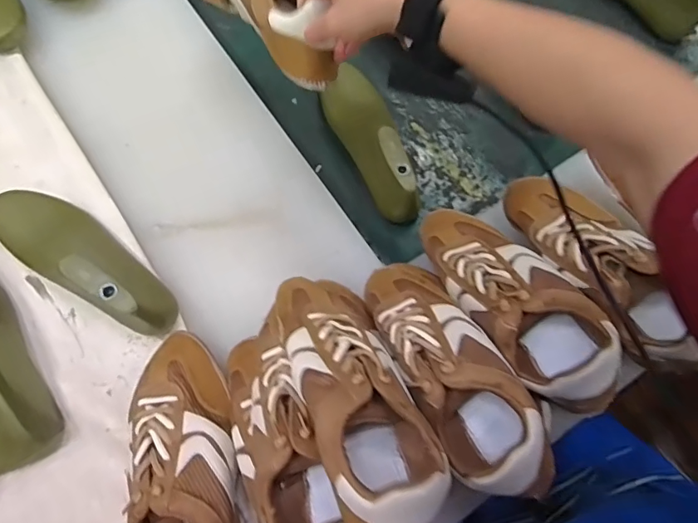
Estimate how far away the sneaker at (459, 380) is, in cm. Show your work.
Edge pixels: (403, 263), (526, 496)
Real size across the view ≈ 24.0 cm
Size in the image = √((526 - 403)² + (496 - 263)²) = 263 px
Focal length ≈ 470 px
Depth = focal length × real size / size in the image = 470 × 24.0 / 263 = 42.9 cm
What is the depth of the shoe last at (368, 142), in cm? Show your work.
Edge pixels: (336, 78), (416, 217)
Real size across the view ≈ 20.4 cm
Size in the image = √((416 - 336)² + (217 - 78)²) = 160 px
Depth = focal length × real size / size in the image = 470 × 20.4 / 160 = 59.9 cm
